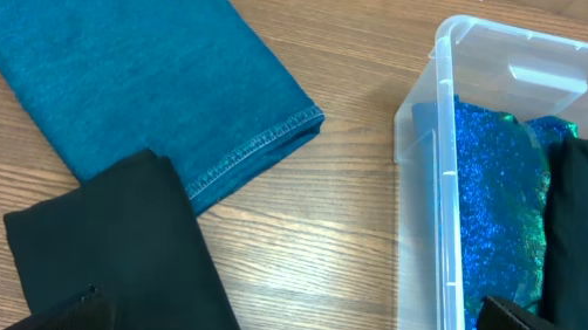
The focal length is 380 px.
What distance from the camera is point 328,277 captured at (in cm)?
37.4

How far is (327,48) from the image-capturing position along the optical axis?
0.47 metres

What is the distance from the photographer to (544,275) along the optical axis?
1.177 feet

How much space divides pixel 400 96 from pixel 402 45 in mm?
78

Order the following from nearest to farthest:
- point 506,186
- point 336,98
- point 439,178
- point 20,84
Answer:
point 439,178 < point 20,84 < point 506,186 < point 336,98

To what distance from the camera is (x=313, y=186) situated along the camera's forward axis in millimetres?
405

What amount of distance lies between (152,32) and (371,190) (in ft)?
0.91

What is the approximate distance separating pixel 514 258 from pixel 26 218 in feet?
1.38

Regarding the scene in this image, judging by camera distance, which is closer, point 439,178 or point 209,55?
point 439,178

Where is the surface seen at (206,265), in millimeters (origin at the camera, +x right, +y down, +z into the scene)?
(-70, 80, 302)

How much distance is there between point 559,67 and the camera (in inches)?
14.75

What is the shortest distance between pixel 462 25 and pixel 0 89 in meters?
0.45

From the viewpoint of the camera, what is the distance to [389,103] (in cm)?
45.9

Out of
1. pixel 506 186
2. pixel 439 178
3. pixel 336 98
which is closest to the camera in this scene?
pixel 439 178

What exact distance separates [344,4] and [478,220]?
0.32m

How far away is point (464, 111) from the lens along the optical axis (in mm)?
400

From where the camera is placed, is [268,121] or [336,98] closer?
[268,121]

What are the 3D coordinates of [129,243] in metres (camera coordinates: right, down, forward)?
(-0.123, 0.059, 0.282)

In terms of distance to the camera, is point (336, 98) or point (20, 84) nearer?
point (20, 84)

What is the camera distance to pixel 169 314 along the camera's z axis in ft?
0.92

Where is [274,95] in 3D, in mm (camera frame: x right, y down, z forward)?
(-19, -67, 370)

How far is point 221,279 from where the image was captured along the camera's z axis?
1.168ft

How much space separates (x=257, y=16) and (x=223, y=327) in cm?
35.6
